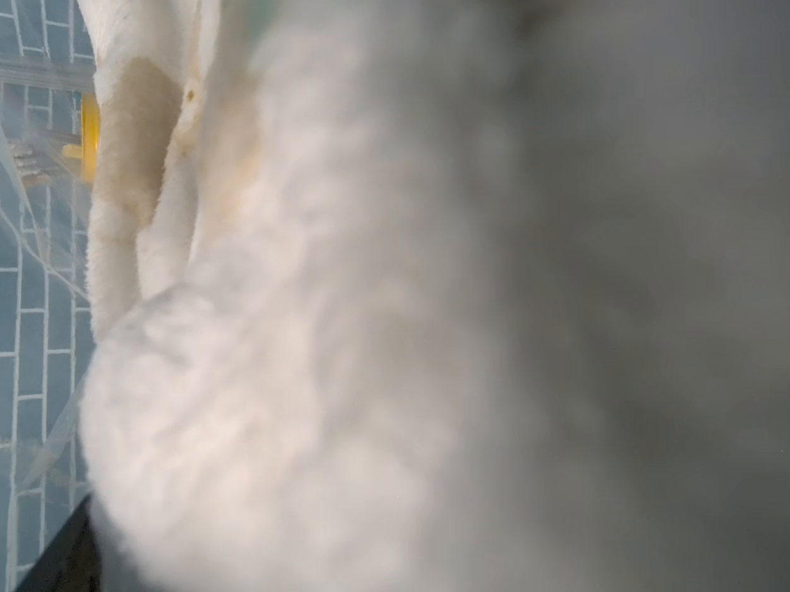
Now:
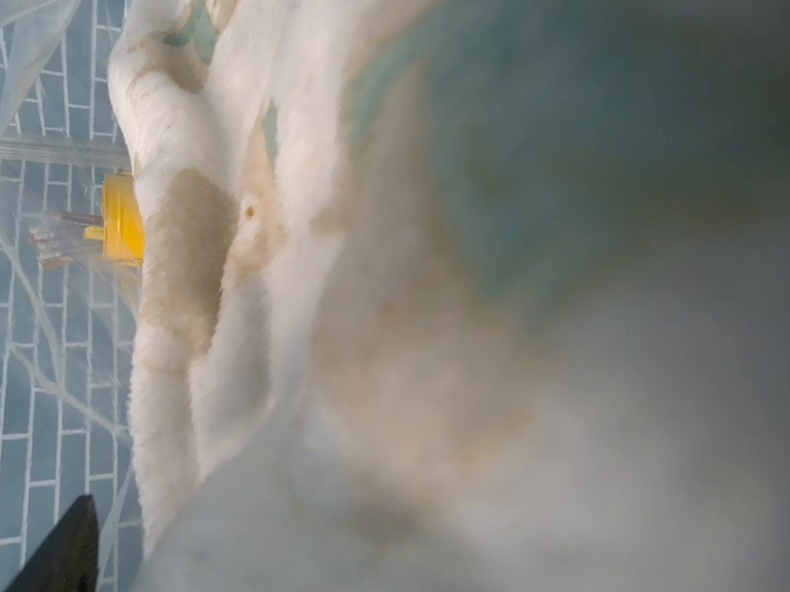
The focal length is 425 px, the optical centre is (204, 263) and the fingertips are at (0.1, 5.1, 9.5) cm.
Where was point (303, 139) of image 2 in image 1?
[211, 8]
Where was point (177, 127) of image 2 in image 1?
[132, 18]
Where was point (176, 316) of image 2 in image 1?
[125, 192]
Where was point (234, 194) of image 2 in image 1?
[182, 83]
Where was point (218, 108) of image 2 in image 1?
[175, 2]
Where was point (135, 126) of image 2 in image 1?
[96, 21]
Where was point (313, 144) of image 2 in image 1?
[214, 11]
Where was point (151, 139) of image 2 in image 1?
[110, 31]
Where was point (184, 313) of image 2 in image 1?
[132, 189]
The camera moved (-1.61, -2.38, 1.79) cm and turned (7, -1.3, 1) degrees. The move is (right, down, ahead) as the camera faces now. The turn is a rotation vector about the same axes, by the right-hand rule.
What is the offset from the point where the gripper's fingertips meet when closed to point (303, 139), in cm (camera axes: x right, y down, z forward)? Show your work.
Match in image 1: (211, 8)
Lens distortion: small, but non-square pixels can throw off triangulation
Depth by eye ≈ 8.3 cm
Right of the camera = (x − centre x) × depth / focal length = (303 − 204) × 8.3 / 425 = 1.9 cm
Down from the camera = (y − centre y) × depth / focal length = (139 − 263) × 8.3 / 425 = -2.4 cm
Offset = (right, down, depth) − fingertips = (1.9, -2.4, 8.3) − (0.1, 5.1, 9.5) = (1.8, -7.5, -1.2) cm
If I closed now, would that point be between the fingertips? no
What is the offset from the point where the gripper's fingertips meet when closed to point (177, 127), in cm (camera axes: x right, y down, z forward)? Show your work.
Match in image 1: (132, 18)
Lens distortion: small, but non-square pixels can throw off triangulation
Depth by eye ≈ 17.4 cm
Right of the camera ≈ -1.1 cm
Down from the camera ≈ -5.2 cm
Offset = (right, down, depth) − fingertips = (-1.1, -5.2, 17.4) − (0.1, 5.1, 9.5) = (-1.2, -10.3, 7.9) cm
If I closed now, would that point be between the fingertips? no
